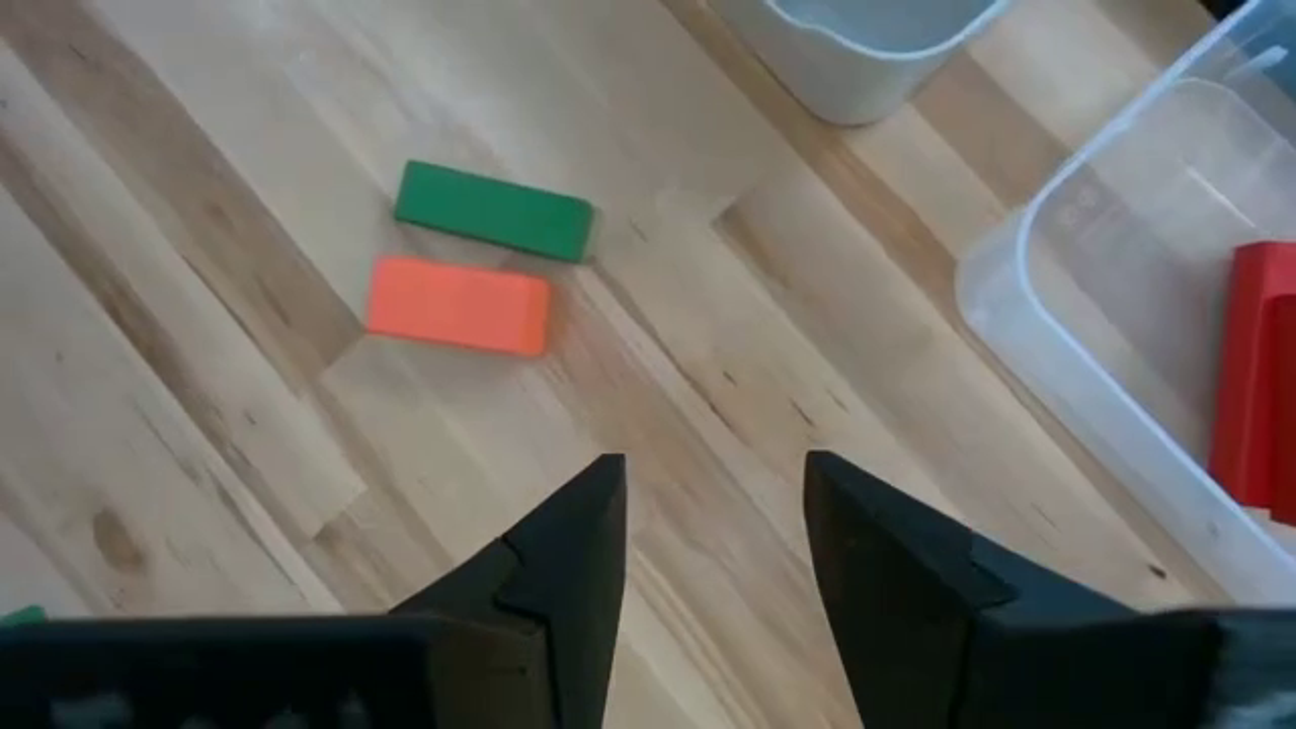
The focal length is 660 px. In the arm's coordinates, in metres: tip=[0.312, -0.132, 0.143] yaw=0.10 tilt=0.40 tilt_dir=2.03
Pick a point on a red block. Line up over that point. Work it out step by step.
Red block: pixel (1262, 282)
Where the gripper would land: (741, 420)
Gap right in the image ≈ 0.177 m
Gap up in the image ≈ 0.050 m
Image right, in the arm's axes = (cos(yaw), sin(yaw)) = (cos(0.10), sin(0.10)) = (0.995, 0.100)
Image up, in the arm's axes = (-sin(yaw), cos(yaw)) = (-0.100, 0.995)
Move = gap right · image right + gap up · image up = 0.177 · (0.995, 0.100) + 0.050 · (-0.100, 0.995) = (0.171, 0.067) m
New position = tip + move = (0.312, -0.132) + (0.171, 0.067) = (0.483, -0.065) m
Length of the move = √(0.171² + 0.067²) = 0.184 m
Lined up before the move (within 0.02 m)? 0.184 ≥ 0.02, so no
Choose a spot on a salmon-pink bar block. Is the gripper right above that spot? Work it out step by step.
Salmon-pink bar block: pixel (438, 302)
Where the gripper would land: (741, 420)
Gap right in the image ≈ -0.110 m
Gap up in the image ≈ 0.045 m
Image right, in the arm's axes = (cos(yaw), sin(yaw)) = (cos(0.10), sin(0.10)) = (0.995, 0.100)
Image up, in the arm's axes = (-sin(yaw), cos(yaw)) = (-0.100, 0.995)
Move = gap right · image right + gap up · image up = -0.110 · (0.995, 0.100) + 0.045 · (-0.100, 0.995) = (-0.114, 0.034) m
New position = tip + move = (0.312, -0.132) + (-0.114, 0.034) = (0.198, -0.098) m
Length of the move = √((-0.114)² + 0.034²) = 0.119 m
Lined up (within 0.02 m)? 0.119 ≥ 0.02, so no
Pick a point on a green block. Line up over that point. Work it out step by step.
Green block: pixel (537, 221)
Where the gripper would land: (741, 420)
Gap right in the image ≈ -0.078 m
Gap up in the image ≈ 0.077 m
Image right, in the arm's axes = (cos(yaw), sin(yaw)) = (cos(0.10), sin(0.10)) = (0.995, 0.100)
Image up, in the arm's axes = (-sin(yaw), cos(yaw)) = (-0.100, 0.995)
Move = gap right · image right + gap up · image up = -0.078 · (0.995, 0.100) + 0.077 · (-0.100, 0.995) = (-0.085, 0.069) m
New position = tip + move = (0.312, -0.132) + (-0.085, 0.069) = (0.227, -0.063) m
Length of the move = √((-0.085)² + 0.069²) = 0.109 m
Lined up before the move (within 0.02 m)? 0.109 ≥ 0.02, so no
